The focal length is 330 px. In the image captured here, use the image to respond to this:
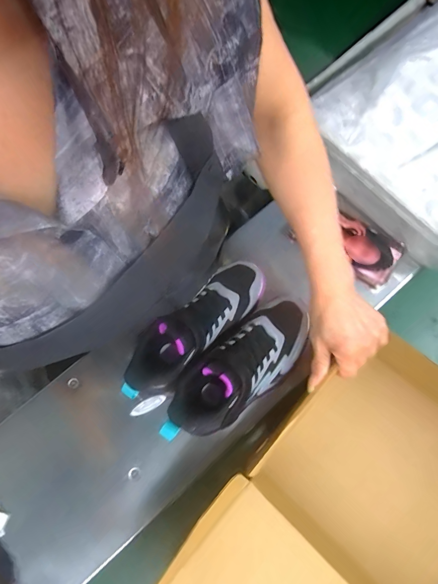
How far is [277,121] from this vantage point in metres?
0.316

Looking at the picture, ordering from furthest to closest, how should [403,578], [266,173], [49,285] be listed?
[403,578]
[266,173]
[49,285]

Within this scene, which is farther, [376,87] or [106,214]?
[376,87]

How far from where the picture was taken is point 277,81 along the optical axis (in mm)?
301

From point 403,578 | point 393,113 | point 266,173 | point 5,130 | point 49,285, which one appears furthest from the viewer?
point 393,113

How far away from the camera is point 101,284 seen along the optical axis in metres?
0.219

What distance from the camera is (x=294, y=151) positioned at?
12.62 inches

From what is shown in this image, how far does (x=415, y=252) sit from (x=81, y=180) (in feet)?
1.566

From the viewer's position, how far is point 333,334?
0.356 metres

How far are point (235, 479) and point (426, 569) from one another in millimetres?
293

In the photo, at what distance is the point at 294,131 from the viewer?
312 mm

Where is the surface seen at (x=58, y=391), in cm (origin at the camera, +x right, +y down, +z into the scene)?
(-28.5, 17.7, 58.4)

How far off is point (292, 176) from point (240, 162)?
0.261 feet

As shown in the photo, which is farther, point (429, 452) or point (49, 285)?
point (429, 452)

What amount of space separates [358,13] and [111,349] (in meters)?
1.099

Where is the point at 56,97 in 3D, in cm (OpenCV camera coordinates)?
(-7.0, -8.4, 14.1)

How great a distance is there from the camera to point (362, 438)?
457 mm

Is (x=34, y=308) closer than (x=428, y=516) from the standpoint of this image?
Yes

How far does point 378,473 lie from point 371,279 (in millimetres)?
266

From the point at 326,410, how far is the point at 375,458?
0.087m

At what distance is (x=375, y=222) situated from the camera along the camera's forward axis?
51.7 cm

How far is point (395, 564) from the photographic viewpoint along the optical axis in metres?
0.410

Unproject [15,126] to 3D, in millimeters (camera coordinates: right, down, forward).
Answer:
(-87, -71, 141)
